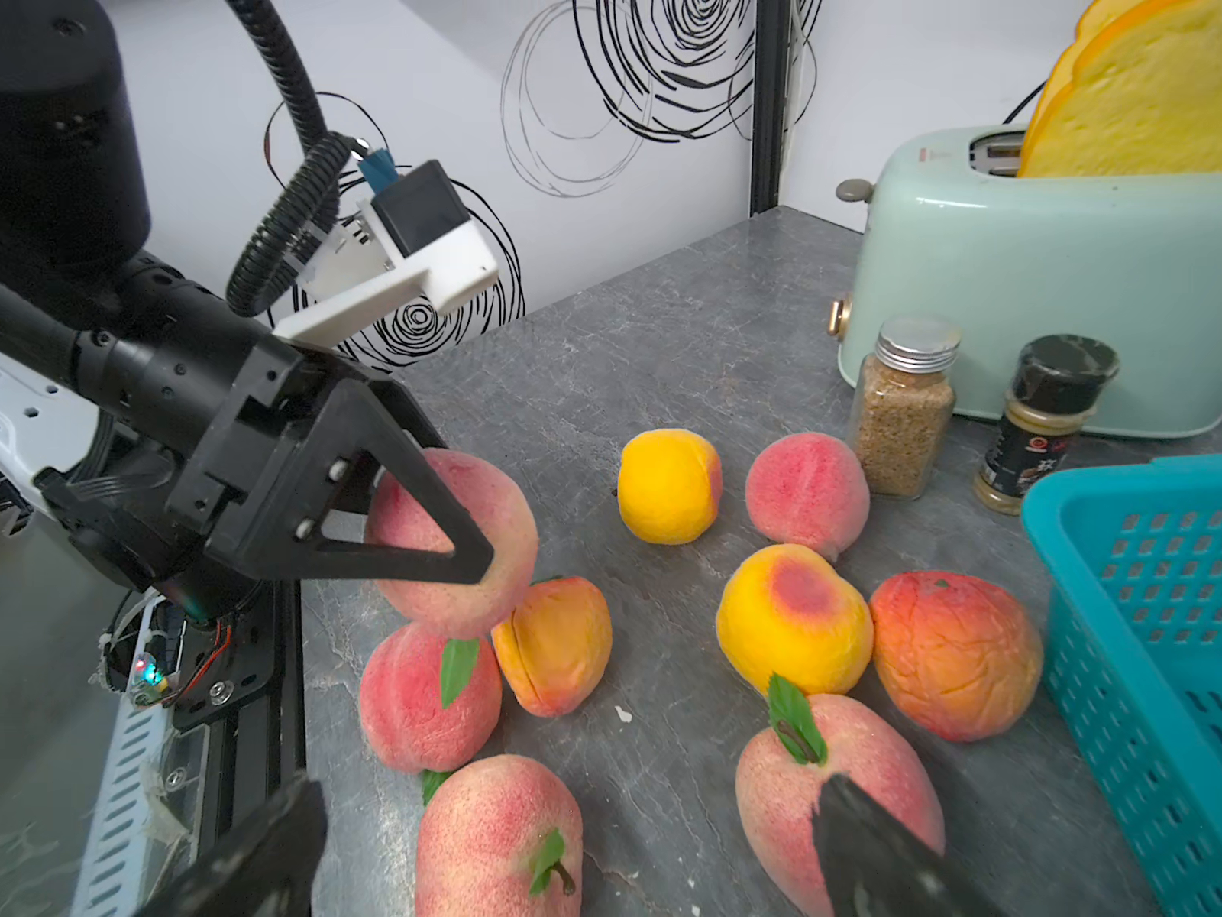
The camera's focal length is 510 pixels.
(1) What is the Euclidean distance between the pink peach located at (806,475) and the jar located at (902,393), in m?
Solution: 0.078
(2) What is the longest measurement of the jar located at (902,393), in m?
Solution: 0.115
